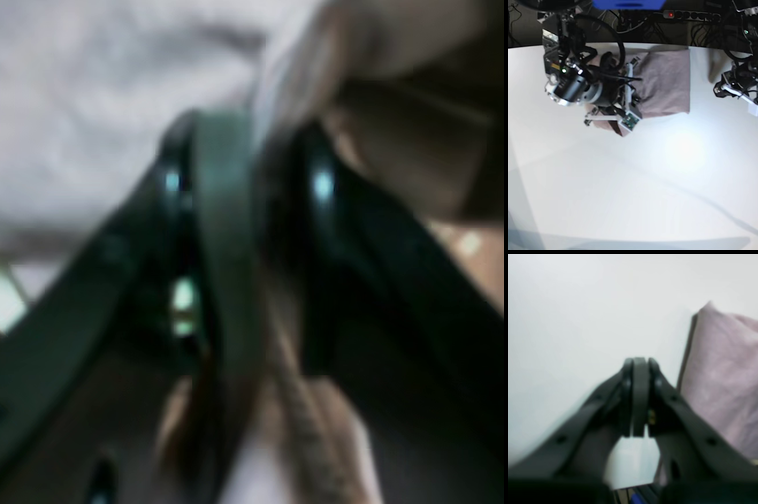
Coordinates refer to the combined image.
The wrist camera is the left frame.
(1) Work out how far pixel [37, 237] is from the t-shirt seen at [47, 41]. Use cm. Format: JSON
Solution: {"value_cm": 6.3}
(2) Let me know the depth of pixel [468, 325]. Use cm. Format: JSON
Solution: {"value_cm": 6.8}
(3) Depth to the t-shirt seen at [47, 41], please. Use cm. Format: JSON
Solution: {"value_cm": 19.8}
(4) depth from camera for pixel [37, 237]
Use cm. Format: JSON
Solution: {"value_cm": 20.2}
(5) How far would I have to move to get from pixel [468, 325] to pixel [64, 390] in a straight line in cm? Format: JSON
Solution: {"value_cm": 4.2}
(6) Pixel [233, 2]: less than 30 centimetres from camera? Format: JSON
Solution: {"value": true}
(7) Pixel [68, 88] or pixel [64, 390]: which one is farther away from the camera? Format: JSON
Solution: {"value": "pixel [68, 88]"}
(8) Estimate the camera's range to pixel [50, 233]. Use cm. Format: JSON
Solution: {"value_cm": 20.1}
